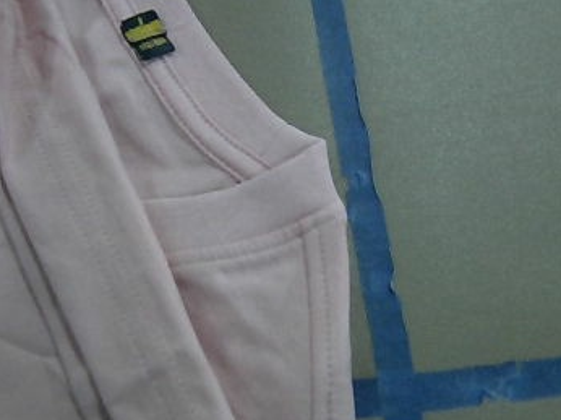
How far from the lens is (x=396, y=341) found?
0.199 m

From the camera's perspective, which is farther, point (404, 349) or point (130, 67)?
point (130, 67)

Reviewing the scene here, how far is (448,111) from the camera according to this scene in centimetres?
22.4

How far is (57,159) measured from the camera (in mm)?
214

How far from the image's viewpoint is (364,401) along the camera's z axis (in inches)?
7.61

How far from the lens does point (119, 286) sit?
0.201 metres

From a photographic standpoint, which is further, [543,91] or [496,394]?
[543,91]

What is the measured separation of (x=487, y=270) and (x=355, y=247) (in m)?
0.036

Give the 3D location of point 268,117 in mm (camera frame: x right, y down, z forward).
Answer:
(-4, -27, 221)

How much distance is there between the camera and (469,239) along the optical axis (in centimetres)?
20.9

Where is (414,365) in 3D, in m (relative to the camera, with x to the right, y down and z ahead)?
(0.035, 0.041, 0.197)

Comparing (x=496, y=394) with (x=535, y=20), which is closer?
(x=496, y=394)

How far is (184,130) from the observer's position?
0.219 m

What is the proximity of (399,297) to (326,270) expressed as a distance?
0.069 feet

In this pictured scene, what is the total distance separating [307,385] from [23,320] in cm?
7.7

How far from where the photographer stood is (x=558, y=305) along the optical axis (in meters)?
0.203

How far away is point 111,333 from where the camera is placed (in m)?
0.197

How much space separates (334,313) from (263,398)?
2.9cm

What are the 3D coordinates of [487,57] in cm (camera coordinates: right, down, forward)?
(6.3, -4.6, 23.0)

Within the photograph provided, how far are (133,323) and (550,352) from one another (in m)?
0.110
